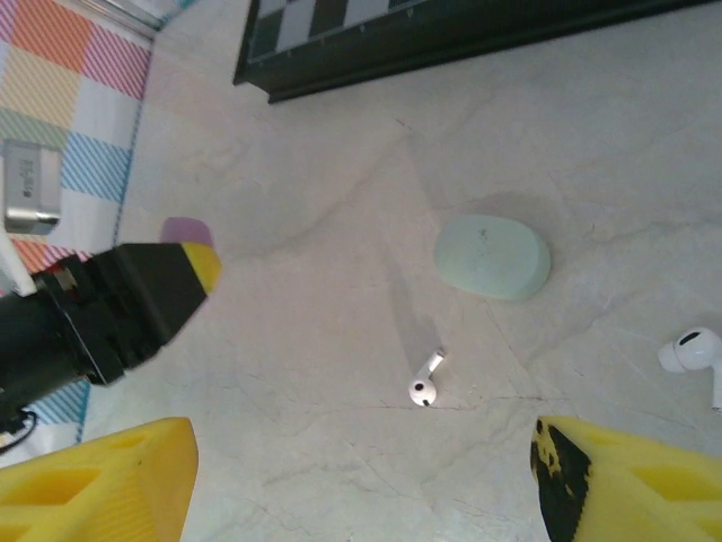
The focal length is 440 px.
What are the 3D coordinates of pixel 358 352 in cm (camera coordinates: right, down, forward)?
(0.2, 5.5, 30.5)

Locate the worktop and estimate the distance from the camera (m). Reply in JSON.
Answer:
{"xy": [340, 169], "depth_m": 0.346}

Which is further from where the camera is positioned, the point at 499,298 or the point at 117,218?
the point at 117,218

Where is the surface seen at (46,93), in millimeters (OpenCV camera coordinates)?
(-449, -261, 638)

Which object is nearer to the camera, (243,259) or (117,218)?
(243,259)

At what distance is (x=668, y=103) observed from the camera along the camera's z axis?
7.97 inches

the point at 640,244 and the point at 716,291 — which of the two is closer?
the point at 716,291

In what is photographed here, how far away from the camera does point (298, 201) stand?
14.80 inches

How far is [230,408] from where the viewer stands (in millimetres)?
394

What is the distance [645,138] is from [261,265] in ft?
0.976

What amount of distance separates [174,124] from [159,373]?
0.320 m

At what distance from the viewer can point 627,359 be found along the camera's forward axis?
0.647ft

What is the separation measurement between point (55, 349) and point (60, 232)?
534mm

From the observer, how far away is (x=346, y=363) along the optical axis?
0.310 metres

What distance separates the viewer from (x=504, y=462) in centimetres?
22.6

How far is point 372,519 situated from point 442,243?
17.6cm

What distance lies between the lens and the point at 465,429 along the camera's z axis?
0.243 metres

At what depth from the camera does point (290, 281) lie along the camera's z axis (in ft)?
1.201

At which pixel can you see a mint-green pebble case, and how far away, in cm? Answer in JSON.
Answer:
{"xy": [493, 255], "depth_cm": 22.0}

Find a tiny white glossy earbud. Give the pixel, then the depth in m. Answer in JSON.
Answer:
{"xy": [423, 385], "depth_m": 0.247}
